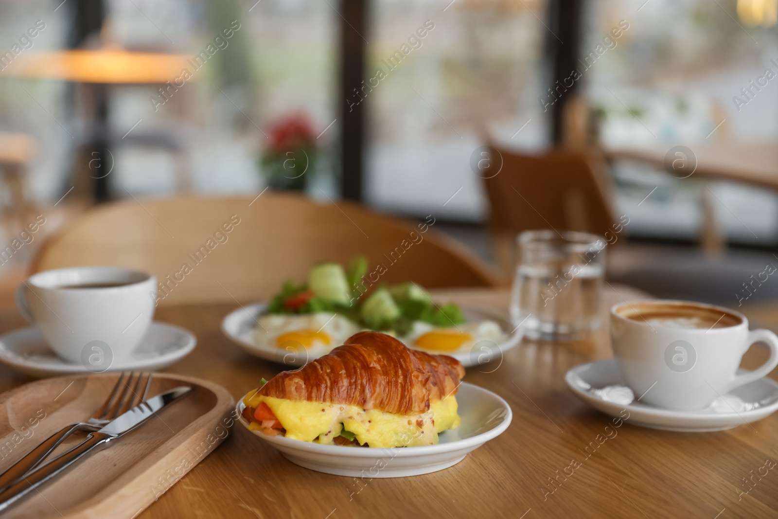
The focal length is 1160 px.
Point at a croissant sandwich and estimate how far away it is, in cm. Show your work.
Position in the image: (362, 397)
Edges: (243, 411), (458, 386)
Size in the image = √((458 - 243)² + (411 - 386)²) = 216 px
Real size ≈ 14.2 cm
Distance = focal length · real size / size in the image = 1160 · 14.2 / 216 = 76.3 cm
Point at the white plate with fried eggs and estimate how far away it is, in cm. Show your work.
Position in the image: (338, 328)
Edges: (221, 331), (521, 340)
Size in the image = √((521 - 221)² + (340 - 331)²) = 300 px
Real size ≈ 25.6 cm
Distance = focal length · real size / size in the image = 1160 · 25.6 / 300 = 99.0 cm
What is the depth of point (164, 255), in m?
1.442
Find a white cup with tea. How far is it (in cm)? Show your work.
Position in the image: (90, 312)
Edges: (17, 303), (151, 318)
Size in the image = √((151 - 17)² + (318 - 303)²) = 135 px
Real size ≈ 10.8 cm
Distance = focal length · real size / size in the image = 1160 · 10.8 / 135 = 92.8 cm
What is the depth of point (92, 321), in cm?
91.9
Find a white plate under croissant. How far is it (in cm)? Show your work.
Position in the image: (404, 459)
Edges: (285, 456), (509, 424)
Size in the image = √((509 - 285)² + (456 - 424)²) = 226 px
Real size ≈ 14.8 cm
Distance = focal length · real size / size in the image = 1160 · 14.8 / 226 = 76.0 cm
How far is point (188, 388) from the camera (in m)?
0.855
